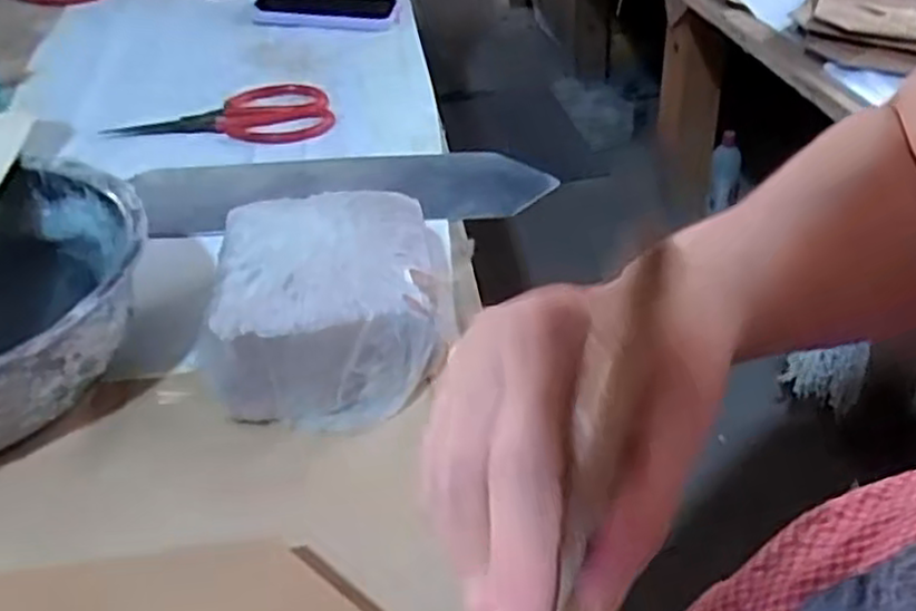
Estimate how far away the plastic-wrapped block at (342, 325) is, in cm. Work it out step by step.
Edges: (205, 317), (455, 317)
Physical size ≈ 14.4 cm
Apparent size = 455 - 205 = 250 px
Focal length ≈ 820 px
Distance = focal length · physical size / apparent size = 820 · 14.4 / 250 = 47.2 cm
